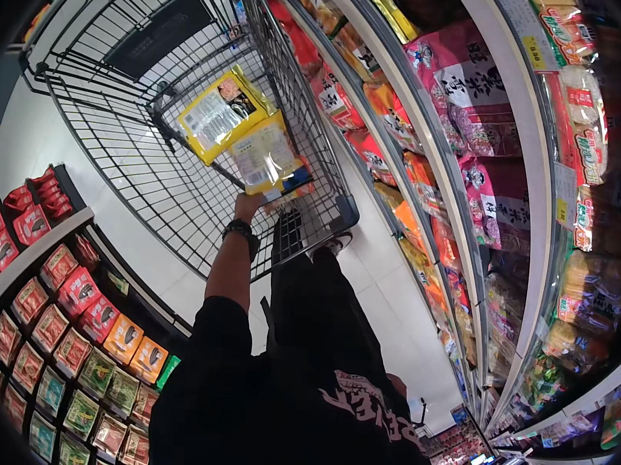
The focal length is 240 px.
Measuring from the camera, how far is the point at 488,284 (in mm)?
575

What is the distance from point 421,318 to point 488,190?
5.566 ft

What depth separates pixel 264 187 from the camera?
0.636 m

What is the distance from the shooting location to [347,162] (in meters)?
1.090

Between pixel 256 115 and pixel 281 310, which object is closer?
pixel 281 310

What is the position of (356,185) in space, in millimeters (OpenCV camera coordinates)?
(233, -238, 1193)

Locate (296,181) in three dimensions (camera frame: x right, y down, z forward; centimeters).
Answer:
(-3.7, -13.6, 62.8)

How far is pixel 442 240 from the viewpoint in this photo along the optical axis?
30.03 inches

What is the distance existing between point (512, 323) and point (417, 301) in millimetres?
1211

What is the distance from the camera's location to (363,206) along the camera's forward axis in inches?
50.07

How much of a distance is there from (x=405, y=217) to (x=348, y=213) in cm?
47.2

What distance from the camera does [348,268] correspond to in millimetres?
1327

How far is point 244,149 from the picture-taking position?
0.620 metres

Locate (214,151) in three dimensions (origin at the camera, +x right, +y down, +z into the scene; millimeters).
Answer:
(-277, -231, 618)

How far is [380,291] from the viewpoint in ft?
4.775

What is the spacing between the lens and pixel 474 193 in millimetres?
425

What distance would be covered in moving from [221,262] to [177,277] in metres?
1.428

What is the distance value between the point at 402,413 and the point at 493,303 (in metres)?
0.532

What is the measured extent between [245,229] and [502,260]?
689mm
